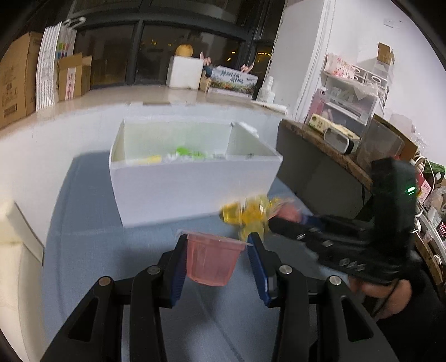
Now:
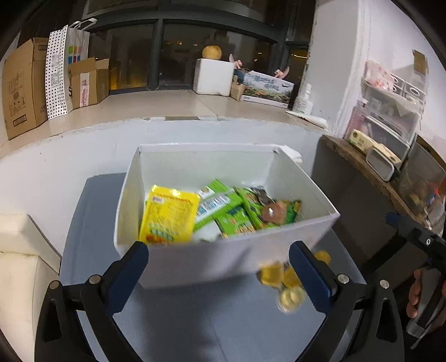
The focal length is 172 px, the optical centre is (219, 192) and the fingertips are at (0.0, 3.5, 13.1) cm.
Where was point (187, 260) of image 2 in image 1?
[160, 181]
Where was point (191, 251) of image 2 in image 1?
[163, 170]
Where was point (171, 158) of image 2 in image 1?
[149, 128]
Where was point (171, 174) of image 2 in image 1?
[147, 142]
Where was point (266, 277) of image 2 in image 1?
[228, 217]
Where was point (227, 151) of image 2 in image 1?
[193, 123]
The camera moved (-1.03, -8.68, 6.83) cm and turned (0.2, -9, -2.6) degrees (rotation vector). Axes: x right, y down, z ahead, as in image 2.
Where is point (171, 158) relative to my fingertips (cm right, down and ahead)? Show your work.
Match in image 1: (149, 128)
Lens distortion: too large to triangulate
Depth ≈ 30.4 cm
Right of the camera ≈ -8.9 cm
Down from the camera ≈ -6.4 cm
From the fingertips = (right, down, depth) − fingertips = (-8.9, -6.4, 30.4) − (0.0, 3.5, 13.1) = (-8.9, -9.9, 17.3) cm
Between the fingers? no
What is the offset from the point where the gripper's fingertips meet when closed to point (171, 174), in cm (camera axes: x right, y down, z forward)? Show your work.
Match in image 1: (147, 142)
Lens distortion: too large to triangulate
Depth ≈ 32.4 cm
Right of the camera ≈ -9.5 cm
Down from the camera ≈ -3.6 cm
From the fingertips = (right, down, depth) − fingertips = (-9.5, -3.6, 32.4) − (0.0, 3.5, 13.1) = (-9.5, -7.1, 19.3) cm
Between the fingers? no
